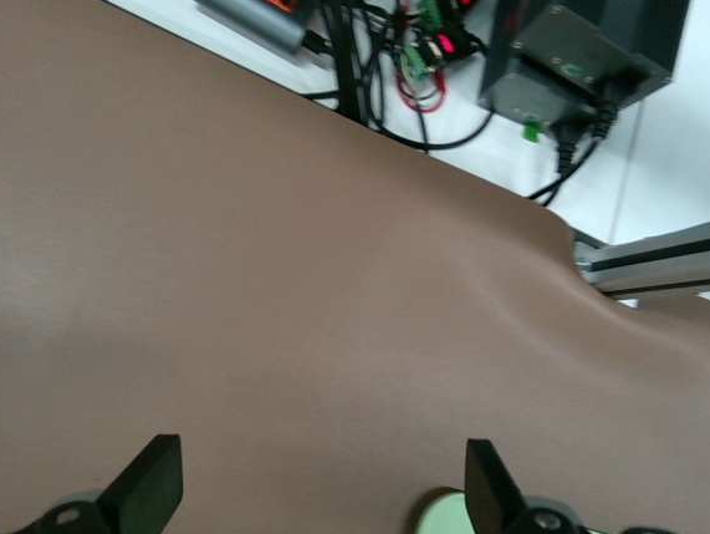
For this image, determine the depth of the surface at (265, 26). Answer: 0.393 metres or so.
Which is the closer of the two, the surface at (683, 4) or the surface at (685, 84)? Answer: That would be the surface at (683, 4).
Tell me the distance from the camera to the surface at (216, 264). Answer: 0.364 metres.
distance from camera to the surface at (198, 305)? Answer: Maybe 0.355 metres.
Estimate how far the surface at (683, 4) lies from the surface at (265, 26) in the physical scene. Answer: It comes to 0.330 metres.
Now find how far the surface at (198, 305) is from the surface at (167, 376). Answer: It comes to 0.055 metres.
Please report the distance between the lens and the surface at (238, 117). Answer: Roughly 0.387 metres.
